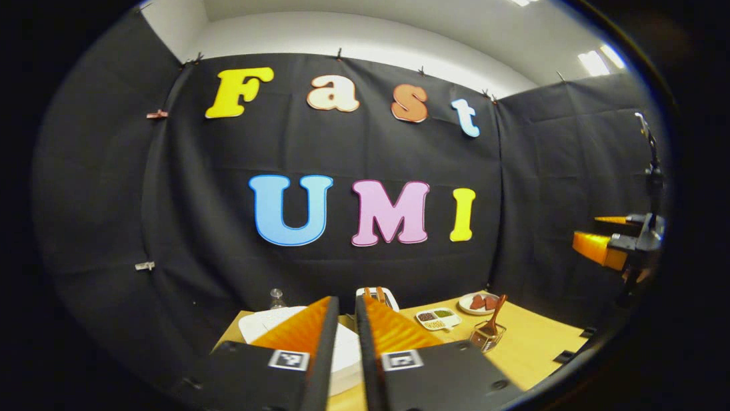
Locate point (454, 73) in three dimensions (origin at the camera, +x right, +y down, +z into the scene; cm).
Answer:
(59.1, -92.2, 101.5)

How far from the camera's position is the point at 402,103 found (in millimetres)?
910

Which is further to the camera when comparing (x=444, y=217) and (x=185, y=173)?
(x=444, y=217)

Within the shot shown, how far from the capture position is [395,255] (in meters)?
0.928

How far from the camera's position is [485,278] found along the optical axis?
110.9cm

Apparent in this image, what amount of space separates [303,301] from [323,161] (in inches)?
27.20

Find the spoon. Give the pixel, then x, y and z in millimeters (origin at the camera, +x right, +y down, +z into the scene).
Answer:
[491,325], at (408, 425, 483)

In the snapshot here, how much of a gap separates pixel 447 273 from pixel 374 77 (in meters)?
1.174

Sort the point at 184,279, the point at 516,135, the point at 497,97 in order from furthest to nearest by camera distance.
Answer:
the point at 497,97
the point at 516,135
the point at 184,279

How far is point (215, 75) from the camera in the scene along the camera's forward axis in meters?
0.642

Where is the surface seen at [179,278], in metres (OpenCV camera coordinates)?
(-0.794, 0.379, 0.616)

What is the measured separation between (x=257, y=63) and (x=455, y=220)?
1.315m

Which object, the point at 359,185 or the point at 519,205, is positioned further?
the point at 519,205

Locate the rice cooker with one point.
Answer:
[265,321]

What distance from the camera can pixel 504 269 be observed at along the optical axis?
100.0cm

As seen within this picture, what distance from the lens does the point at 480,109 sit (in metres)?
1.067

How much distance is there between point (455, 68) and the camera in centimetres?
101.8

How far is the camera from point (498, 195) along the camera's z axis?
1.112m

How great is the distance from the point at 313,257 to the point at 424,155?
715mm
